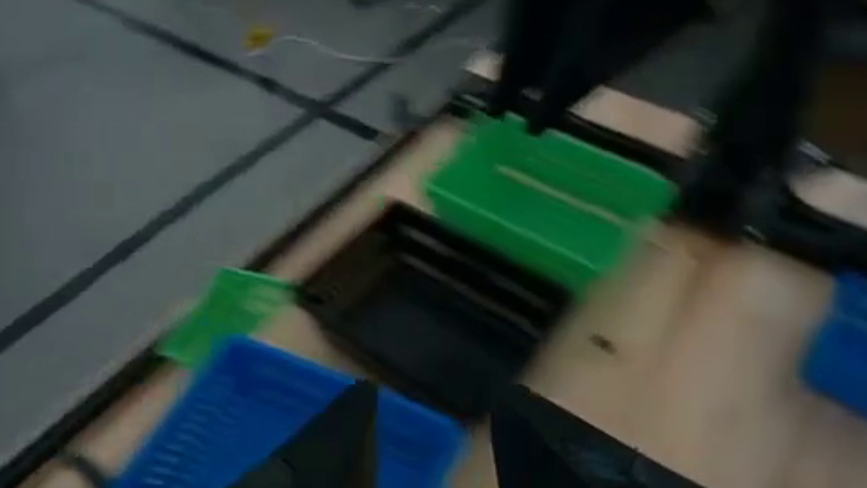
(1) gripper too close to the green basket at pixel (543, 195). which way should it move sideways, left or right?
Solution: left
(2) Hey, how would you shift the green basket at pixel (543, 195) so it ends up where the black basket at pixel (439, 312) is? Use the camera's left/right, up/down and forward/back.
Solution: left 9.2 centimeters, then down 9.8 centimeters, then back 4.9 centimeters
